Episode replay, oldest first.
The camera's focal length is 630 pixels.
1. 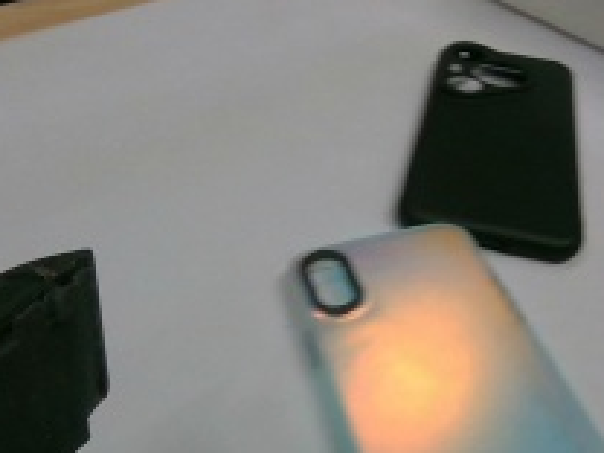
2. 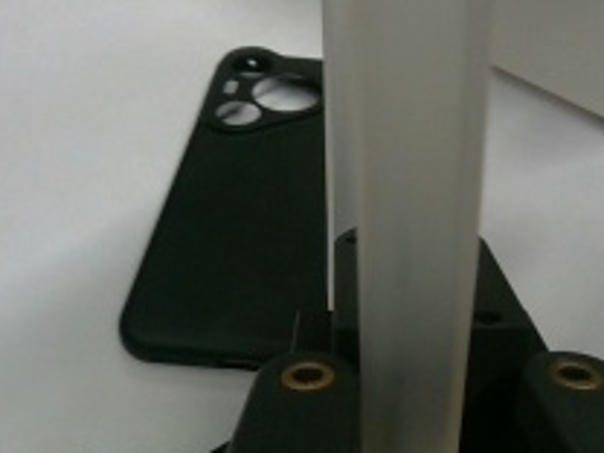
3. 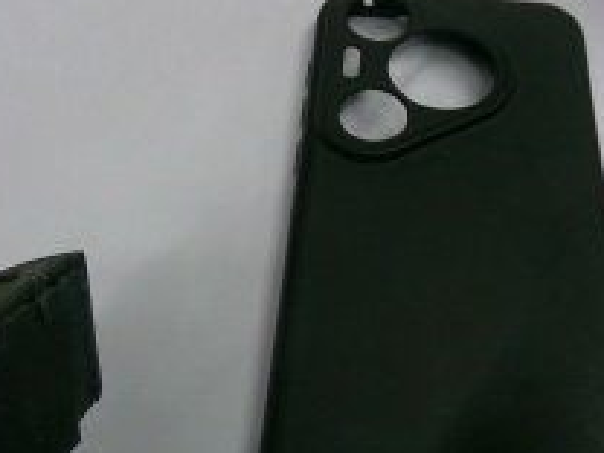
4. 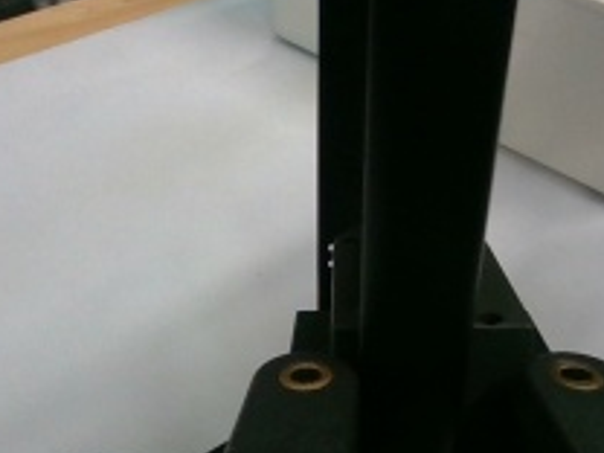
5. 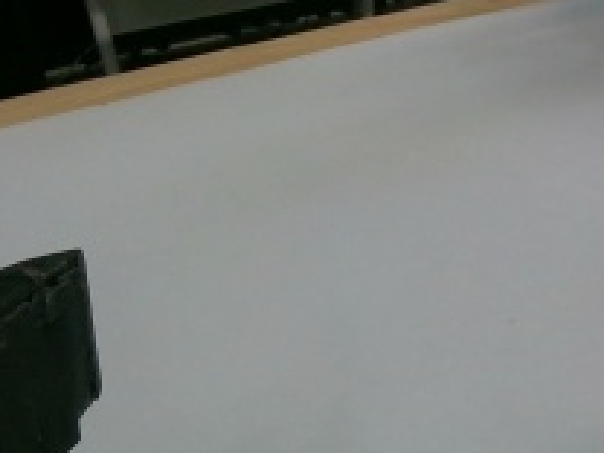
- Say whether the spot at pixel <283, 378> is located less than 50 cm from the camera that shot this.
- yes
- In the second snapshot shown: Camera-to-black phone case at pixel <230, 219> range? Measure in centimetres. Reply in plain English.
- The camera sees the black phone case at pixel <230, 219> at a depth of 22.4 cm.
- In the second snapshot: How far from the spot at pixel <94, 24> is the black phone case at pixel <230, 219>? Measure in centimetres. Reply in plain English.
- The real-world distance between the black phone case at pixel <230, 219> and the spot at pixel <94, 24> is approximately 16.9 cm.
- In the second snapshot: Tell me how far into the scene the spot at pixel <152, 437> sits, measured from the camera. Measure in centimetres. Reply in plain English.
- In camera coordinates, the spot at pixel <152, 437> has a depth of 17.8 cm.
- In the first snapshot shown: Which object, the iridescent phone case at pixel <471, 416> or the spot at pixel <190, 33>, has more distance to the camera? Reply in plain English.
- Of the pair the iridescent phone case at pixel <471, 416> and the spot at pixel <190, 33>, the one farther out is the spot at pixel <190, 33>.
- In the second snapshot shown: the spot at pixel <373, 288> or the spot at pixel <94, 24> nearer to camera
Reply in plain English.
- Measured from the camera, the closer of the spot at pixel <373, 288> and the spot at pixel <94, 24> is the spot at pixel <373, 288>.
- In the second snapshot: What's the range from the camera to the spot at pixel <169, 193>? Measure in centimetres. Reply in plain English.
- As far as I can tell, the spot at pixel <169, 193> is 23.3 cm from the camera.
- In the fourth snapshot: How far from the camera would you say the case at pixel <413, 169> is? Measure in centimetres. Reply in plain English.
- From the lens, the case at pixel <413, 169> is about 6.4 cm away.
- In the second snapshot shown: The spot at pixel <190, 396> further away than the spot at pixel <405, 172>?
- yes
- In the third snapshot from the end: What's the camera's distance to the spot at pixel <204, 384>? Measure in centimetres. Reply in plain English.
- As far as I can tell, the spot at pixel <204, 384> is 14.0 cm from the camera.
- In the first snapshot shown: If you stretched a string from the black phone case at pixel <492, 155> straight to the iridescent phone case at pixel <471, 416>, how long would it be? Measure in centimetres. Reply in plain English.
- A straight line from the black phone case at pixel <492, 155> to the iridescent phone case at pixel <471, 416> would be 13.5 cm long.
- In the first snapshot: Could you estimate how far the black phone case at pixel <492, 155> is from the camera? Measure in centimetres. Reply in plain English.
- The distance from the camera to the black phone case at pixel <492, 155> is 28.8 cm.
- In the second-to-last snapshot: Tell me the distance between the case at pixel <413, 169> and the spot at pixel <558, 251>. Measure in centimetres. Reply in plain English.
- The segment joining the case at pixel <413, 169> and the spot at pixel <558, 251> has a length of 25.0 cm.
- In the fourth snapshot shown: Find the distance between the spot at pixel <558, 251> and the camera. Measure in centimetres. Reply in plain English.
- The camera is separated from the spot at pixel <558, 251> by 28.8 cm.
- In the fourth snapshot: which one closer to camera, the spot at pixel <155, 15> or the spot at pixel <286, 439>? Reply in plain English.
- Between the spot at pixel <155, 15> and the spot at pixel <286, 439>, the one more in the foreground is the spot at pixel <286, 439>.
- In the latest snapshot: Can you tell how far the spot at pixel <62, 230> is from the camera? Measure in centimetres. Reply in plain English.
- The spot at pixel <62, 230> sits 29.0 cm from the camera.
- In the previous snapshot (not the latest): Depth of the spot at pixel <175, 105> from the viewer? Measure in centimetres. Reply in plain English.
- Relative to the camera, the spot at pixel <175, 105> sits at a depth of 36.9 cm.
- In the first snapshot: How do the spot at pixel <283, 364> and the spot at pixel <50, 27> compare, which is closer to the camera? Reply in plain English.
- Comparing the spot at pixel <283, 364> with the spot at pixel <50, 27>, the nearer to the camera is the spot at pixel <283, 364>.
